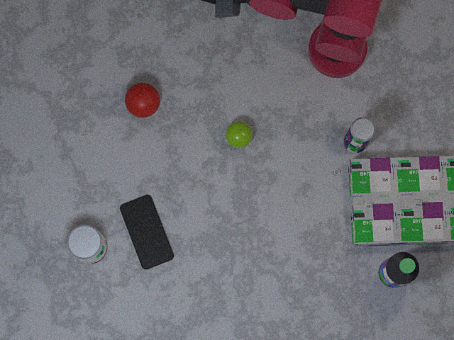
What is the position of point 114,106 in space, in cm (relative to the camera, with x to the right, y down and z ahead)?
(-25.3, -14.3, 233.3)

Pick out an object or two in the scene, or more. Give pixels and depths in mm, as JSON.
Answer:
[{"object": "phone", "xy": [146, 231], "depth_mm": 2274}]

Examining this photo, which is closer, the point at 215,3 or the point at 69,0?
the point at 215,3

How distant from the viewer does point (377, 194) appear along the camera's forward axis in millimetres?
2246

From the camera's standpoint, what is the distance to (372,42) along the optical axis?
2.362 m

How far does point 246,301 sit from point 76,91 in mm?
608

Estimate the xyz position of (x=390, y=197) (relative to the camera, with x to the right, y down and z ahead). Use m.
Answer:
(0.354, 0.061, 2.245)

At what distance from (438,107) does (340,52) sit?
299 mm

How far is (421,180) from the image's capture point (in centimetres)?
225.2

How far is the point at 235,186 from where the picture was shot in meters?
2.301

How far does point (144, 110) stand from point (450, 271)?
757mm

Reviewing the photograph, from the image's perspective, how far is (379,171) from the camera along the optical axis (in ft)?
7.398

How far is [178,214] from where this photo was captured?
2289mm

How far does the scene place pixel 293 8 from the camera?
2.101m

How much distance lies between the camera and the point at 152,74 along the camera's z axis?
234.7 cm

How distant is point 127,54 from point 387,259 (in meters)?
0.744
